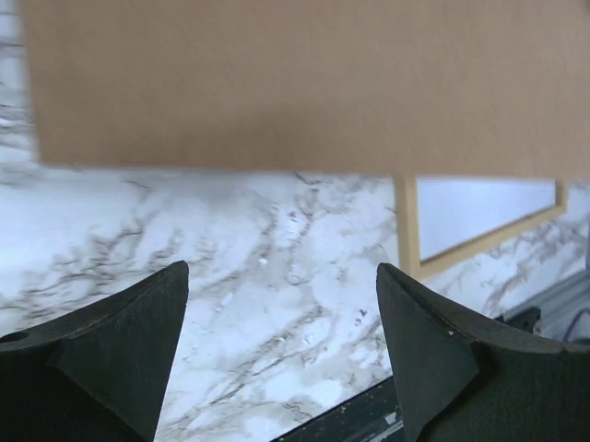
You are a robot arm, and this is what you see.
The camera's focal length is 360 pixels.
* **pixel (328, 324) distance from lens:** 35.3 cm
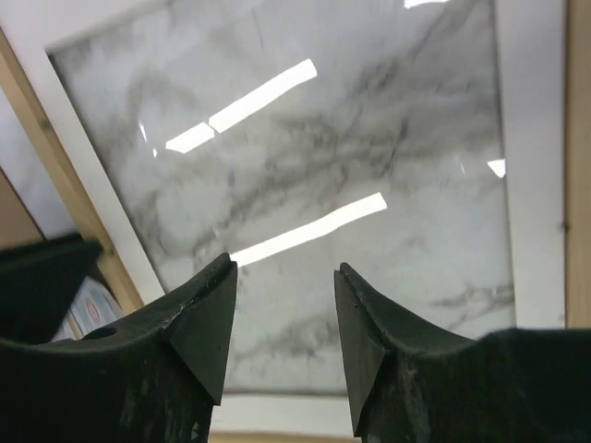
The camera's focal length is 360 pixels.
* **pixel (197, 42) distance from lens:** 21.0 cm
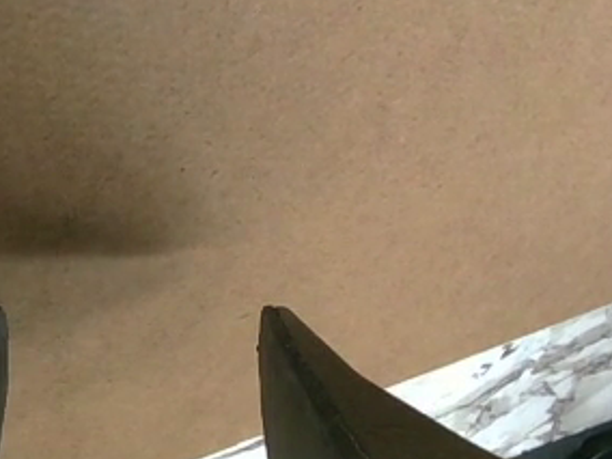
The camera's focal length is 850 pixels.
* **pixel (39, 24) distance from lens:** 11.1 cm
